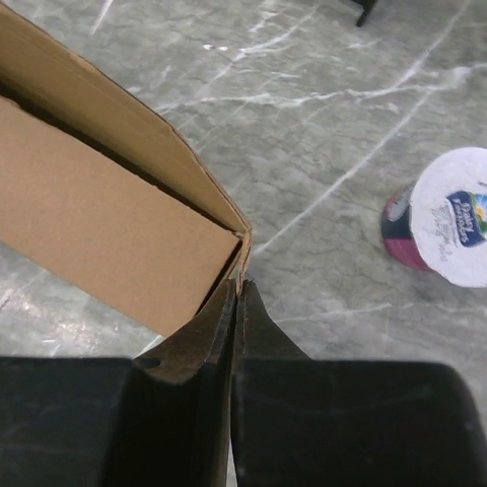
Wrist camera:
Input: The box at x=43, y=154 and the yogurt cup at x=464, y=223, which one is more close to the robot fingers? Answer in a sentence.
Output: Of the box and the yogurt cup at x=464, y=223, the manipulator's fingertips sit nearer to the box.
